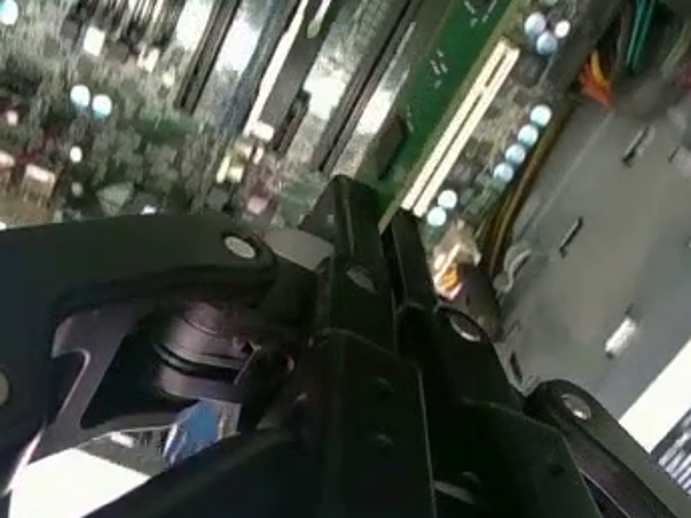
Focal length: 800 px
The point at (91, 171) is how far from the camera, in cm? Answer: Around 33.9 centimeters
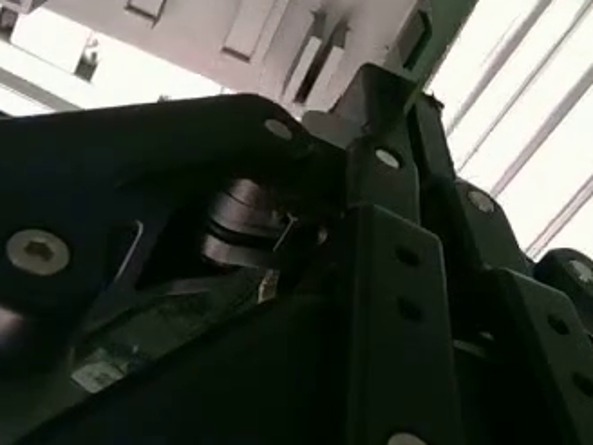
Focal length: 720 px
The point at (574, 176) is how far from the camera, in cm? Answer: Around 34.4 centimeters
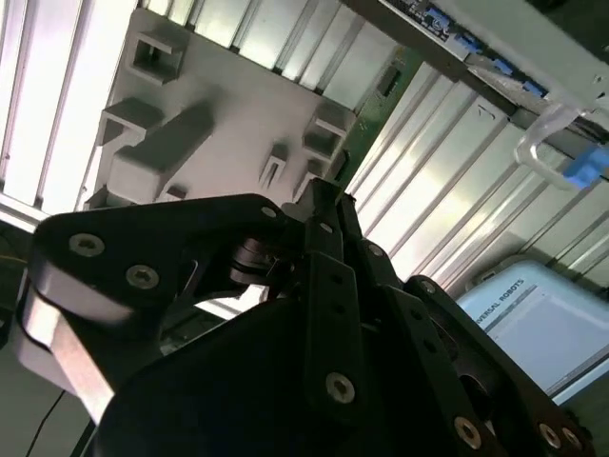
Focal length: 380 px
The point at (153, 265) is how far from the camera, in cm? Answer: Around 7.5 centimeters
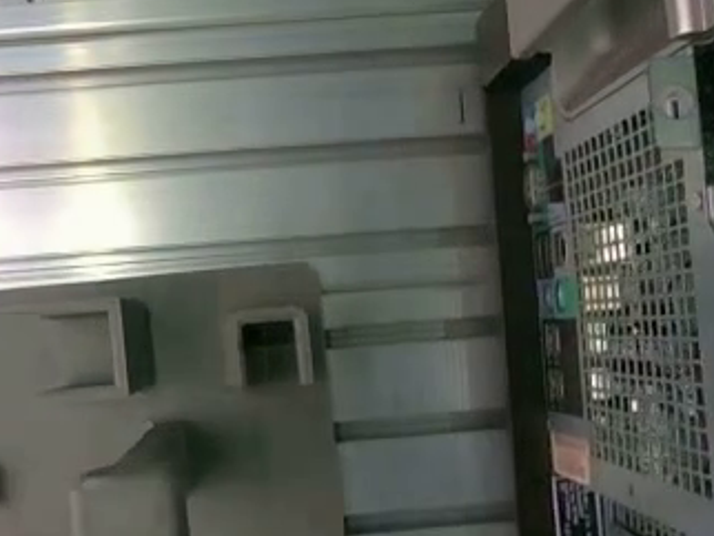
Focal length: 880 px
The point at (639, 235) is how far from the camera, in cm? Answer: Around 27.5 centimeters
